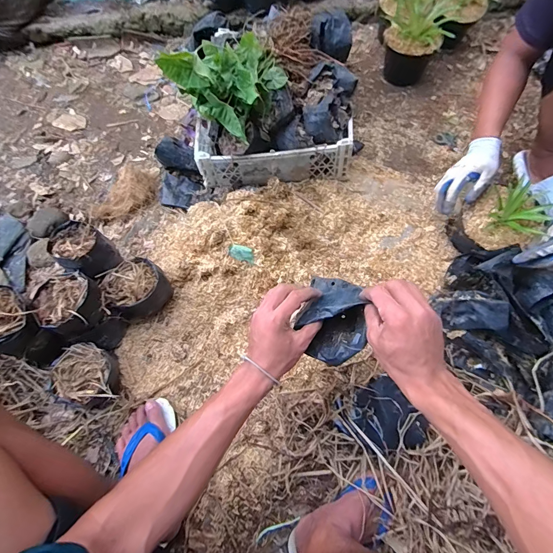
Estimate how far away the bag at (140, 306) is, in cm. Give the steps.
Endpoints: (156, 264), (129, 321)
True size ≈ 14.0 cm
Apparent size = sqrt((156 - 129)^2 + (321 - 264)^2) = 63 px
Focal length ≈ 340 px
Depth = focal length * true size / apparent size = 340 * 14.0 / 63 = 75.6 cm
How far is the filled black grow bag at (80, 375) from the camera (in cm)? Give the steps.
Endpoints: (49, 375), (119, 375)
True size ≈ 14.1 cm
Apparent size = 119 - 49 = 70 px
Depth = focal length * true size / apparent size = 340 * 14.1 / 70 = 68.5 cm
